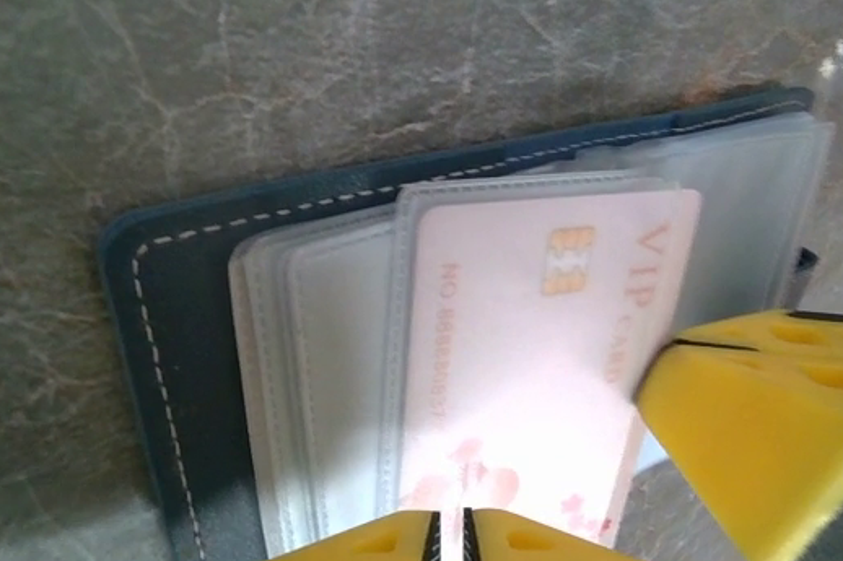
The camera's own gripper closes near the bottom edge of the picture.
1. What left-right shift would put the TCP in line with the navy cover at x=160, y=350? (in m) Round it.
0.04 m to the left to line up with the navy cover at x=160, y=350.
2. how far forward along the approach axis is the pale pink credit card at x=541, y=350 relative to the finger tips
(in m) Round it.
Approximately 0.03 m.
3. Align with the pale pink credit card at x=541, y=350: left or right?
Right, as far as I can tell.
